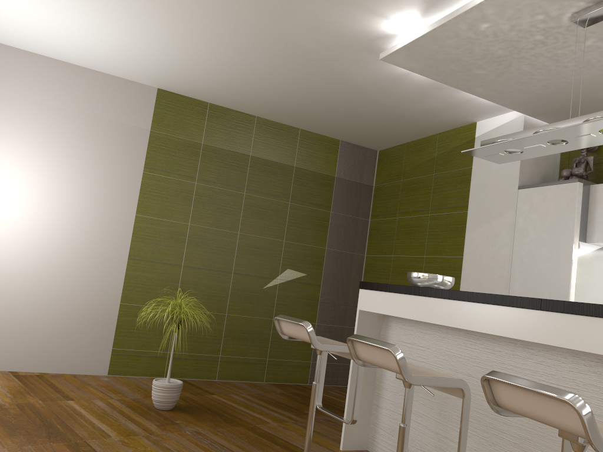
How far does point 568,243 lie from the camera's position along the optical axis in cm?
376

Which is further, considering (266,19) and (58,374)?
(58,374)

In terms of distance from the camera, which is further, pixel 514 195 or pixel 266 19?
pixel 514 195

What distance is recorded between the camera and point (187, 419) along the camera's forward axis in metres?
3.71

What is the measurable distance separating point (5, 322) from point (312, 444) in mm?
2806

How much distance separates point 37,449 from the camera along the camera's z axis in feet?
9.07

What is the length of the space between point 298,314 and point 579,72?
138 inches

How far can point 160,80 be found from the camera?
4.86 meters

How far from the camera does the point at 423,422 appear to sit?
3.13m

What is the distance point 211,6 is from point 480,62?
5.93 ft

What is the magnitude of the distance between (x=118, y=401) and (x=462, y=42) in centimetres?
350

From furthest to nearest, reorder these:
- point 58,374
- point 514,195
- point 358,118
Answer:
point 358,118 → point 58,374 → point 514,195

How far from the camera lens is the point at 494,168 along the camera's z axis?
452cm

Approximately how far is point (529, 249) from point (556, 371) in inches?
71.1

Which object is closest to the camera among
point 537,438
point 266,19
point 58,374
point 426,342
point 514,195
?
point 537,438

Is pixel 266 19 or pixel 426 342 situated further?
pixel 266 19

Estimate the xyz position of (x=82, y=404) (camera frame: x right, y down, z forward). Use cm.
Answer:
(-157, 128, 374)

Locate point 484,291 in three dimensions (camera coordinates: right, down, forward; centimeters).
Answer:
(154, 55, 438)

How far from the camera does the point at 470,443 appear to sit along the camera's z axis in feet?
9.16

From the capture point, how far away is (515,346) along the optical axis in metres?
2.64

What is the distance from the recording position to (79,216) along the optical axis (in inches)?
186

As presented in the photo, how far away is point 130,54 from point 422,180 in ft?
9.90

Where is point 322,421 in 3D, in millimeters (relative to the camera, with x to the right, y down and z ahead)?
(172, 1566, 4178)
